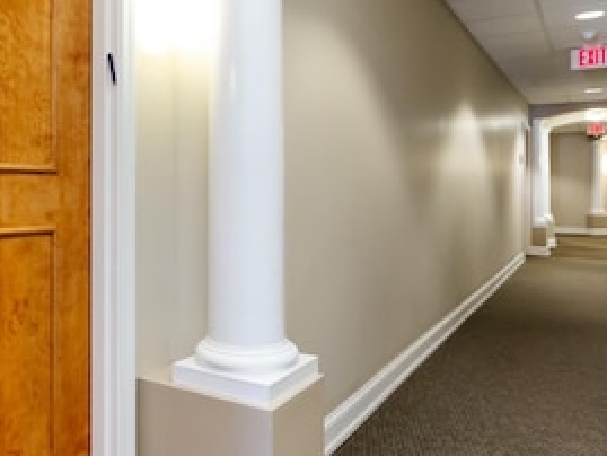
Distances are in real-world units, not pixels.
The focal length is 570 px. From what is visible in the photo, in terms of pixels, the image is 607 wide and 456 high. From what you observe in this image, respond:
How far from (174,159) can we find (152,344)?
64 cm

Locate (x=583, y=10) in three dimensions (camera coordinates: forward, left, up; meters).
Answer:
(4.91, -2.09, 1.73)

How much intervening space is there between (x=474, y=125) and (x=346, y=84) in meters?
3.41

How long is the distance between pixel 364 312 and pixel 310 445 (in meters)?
1.17

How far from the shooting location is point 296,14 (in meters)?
2.28

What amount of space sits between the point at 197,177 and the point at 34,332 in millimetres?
755

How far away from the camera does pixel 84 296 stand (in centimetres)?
174

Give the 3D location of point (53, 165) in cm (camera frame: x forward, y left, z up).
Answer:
(159, 77, 19)

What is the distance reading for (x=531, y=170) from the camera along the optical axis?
10.5 metres

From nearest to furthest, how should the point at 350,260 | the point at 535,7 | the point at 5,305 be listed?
1. the point at 5,305
2. the point at 350,260
3. the point at 535,7

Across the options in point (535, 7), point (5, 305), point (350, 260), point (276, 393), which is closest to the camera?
point (5, 305)

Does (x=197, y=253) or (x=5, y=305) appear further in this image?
(x=197, y=253)

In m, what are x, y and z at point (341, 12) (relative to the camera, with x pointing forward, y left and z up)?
(2.70, -0.15, 1.02)

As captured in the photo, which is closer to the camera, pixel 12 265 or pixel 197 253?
pixel 12 265

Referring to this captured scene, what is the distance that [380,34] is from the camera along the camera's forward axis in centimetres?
321

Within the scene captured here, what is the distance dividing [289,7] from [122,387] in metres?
1.54

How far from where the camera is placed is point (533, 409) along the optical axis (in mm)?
3259

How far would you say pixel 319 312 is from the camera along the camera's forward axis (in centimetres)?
252

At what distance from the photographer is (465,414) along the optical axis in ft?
10.3

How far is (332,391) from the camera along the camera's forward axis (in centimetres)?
265

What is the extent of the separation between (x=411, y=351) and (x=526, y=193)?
708cm

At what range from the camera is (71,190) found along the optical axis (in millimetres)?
1668
